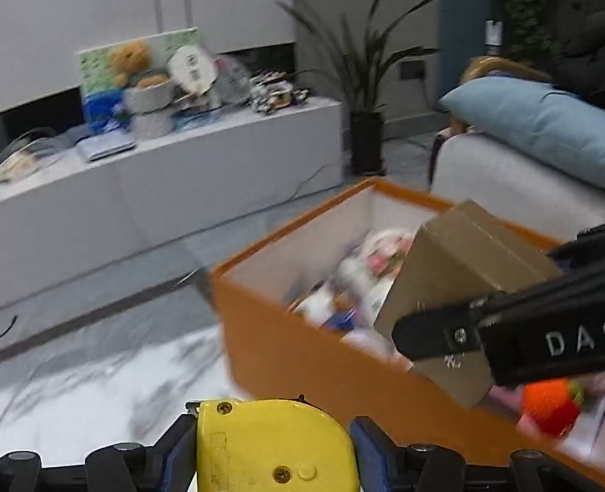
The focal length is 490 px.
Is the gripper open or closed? The gripper is open, with its two sides apart.
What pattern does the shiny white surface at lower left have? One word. marbled
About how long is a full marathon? about 42.2 kilometres
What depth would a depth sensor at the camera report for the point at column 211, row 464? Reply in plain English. The point at column 211, row 464 appears at a camera distance of 12.9 cm.
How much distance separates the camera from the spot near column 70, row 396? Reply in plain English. From where the picture was taken, the spot near column 70, row 396 is about 39.8 cm away.
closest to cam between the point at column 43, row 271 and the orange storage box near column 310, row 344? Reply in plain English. Comparing the point at column 43, row 271 with the orange storage box near column 310, row 344, the nearer to the camera is the orange storage box near column 310, row 344.
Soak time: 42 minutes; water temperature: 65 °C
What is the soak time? 42 minutes
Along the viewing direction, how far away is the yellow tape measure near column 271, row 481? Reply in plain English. The range from the camera to the yellow tape measure near column 271, row 481 is 12.6 cm.
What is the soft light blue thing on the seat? a pillow
